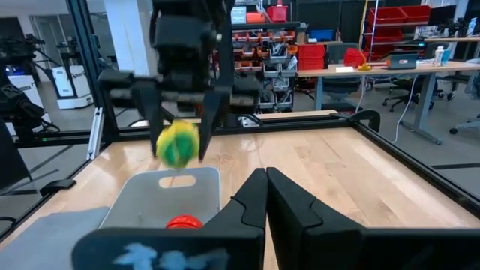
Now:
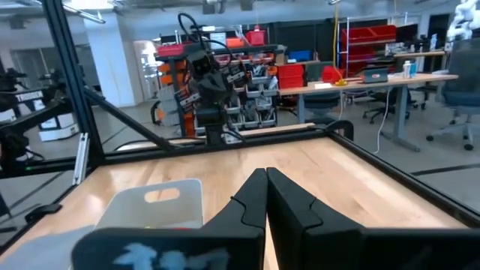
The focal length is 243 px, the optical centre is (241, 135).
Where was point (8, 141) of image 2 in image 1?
[25, 111]
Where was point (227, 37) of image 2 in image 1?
[247, 11]
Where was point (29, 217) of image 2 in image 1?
[44, 191]
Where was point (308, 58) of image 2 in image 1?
[330, 38]
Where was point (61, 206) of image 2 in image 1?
[74, 182]
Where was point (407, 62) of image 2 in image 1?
[440, 48]
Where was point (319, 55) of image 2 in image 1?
[341, 35]
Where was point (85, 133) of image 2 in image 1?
[99, 108]
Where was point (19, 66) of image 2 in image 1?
[38, 32]
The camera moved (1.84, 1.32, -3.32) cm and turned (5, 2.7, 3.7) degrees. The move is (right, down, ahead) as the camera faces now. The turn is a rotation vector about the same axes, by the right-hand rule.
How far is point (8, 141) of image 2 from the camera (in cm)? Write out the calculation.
In image 1: (25, 111)
Lens distortion: small
Without the rotation = (25, 111) rotated by (-5, -2.7, -3.7) degrees = (4, 147)
Parallax in y = 147 − 141 = 6 px, too small to triangulate
Estimated depth ≈ 62.6 cm
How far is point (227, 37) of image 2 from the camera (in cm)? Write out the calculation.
In image 1: (247, 11)
Lens distortion: small
Without the rotation = (247, 11) rotated by (-5, -2.7, -3.7) degrees = (228, 37)
Parallax in x = 228 − 227 = 1 px, too small to triangulate
Estimated depth ≈ 226.3 cm
